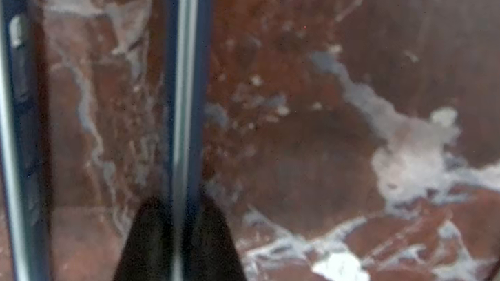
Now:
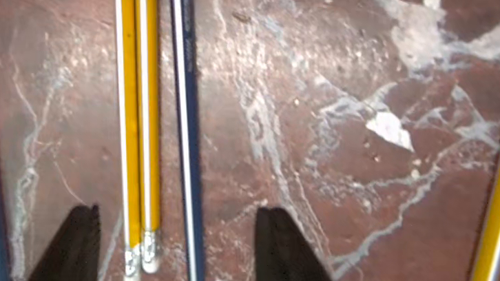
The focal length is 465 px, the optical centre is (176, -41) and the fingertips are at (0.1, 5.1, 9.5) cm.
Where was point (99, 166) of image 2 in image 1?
out of view
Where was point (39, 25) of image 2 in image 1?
out of view
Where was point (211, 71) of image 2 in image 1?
[76, 208]
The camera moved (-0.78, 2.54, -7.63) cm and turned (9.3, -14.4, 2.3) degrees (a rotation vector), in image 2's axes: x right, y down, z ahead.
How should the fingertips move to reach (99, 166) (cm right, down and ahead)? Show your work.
Same point in image 1: out of view, so can't triangulate
Estimated depth ≈ 18.5 cm
Right of the camera ≈ -3.0 cm
Down from the camera ≈ 7.7 cm
From the fingertips = (right, down, depth) - fingertips = (-3.0, 7.7, 18.5) - (0.1, 5.1, 9.5) = (-3.1, 2.6, 9.0) cm
Between the fingers? no
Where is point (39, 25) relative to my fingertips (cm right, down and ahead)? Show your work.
Same point in image 1: out of view, so can't triangulate
Estimated depth ≈ 17.3 cm
Right of the camera ≈ -5.1 cm
Down from the camera ≈ 2.3 cm
From the fingertips = (right, down, depth) - fingertips = (-5.1, 2.3, 17.3) - (0.1, 5.1, 9.5) = (-5.2, -2.8, 7.8) cm
Between the fingers? no
